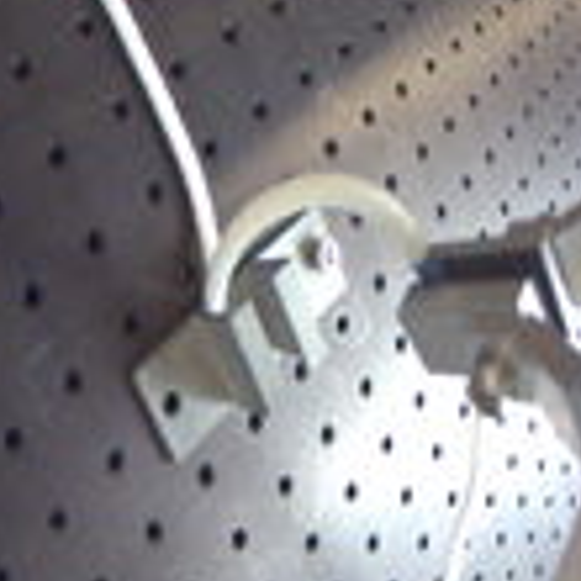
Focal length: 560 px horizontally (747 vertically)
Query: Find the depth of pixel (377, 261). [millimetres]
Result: 230 mm
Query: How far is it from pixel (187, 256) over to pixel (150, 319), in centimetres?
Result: 2 cm
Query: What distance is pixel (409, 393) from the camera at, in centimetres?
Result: 24 cm
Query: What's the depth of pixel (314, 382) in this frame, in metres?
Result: 0.21 m
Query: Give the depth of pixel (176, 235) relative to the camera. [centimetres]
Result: 18 cm
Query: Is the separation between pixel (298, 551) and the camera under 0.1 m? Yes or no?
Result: no
